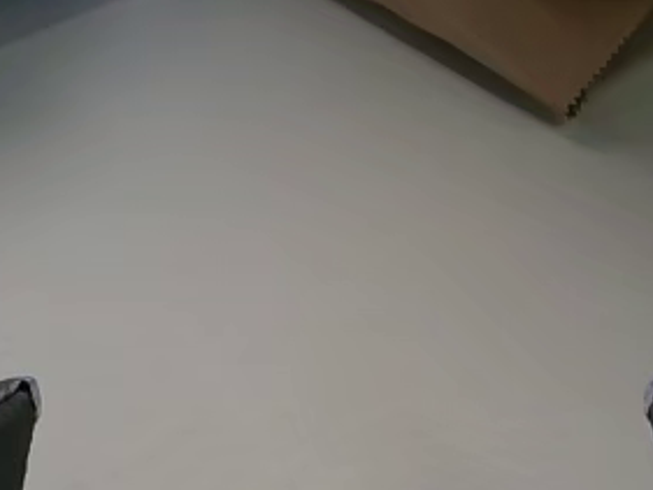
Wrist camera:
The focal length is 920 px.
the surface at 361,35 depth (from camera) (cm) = 25.8
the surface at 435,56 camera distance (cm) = 25.4
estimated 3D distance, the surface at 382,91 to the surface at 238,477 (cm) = 12.0
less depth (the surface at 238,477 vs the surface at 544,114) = surface at 238,477
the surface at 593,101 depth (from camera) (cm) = 24.4
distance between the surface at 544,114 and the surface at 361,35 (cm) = 5.4
